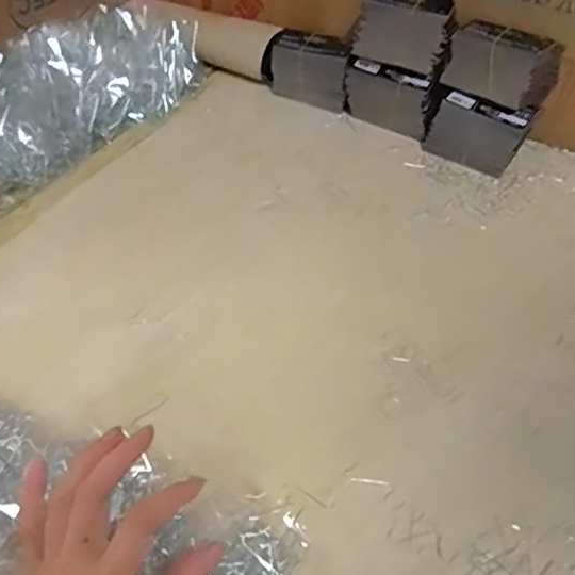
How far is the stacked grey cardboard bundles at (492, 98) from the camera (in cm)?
72.6
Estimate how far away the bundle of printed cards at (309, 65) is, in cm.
81.5
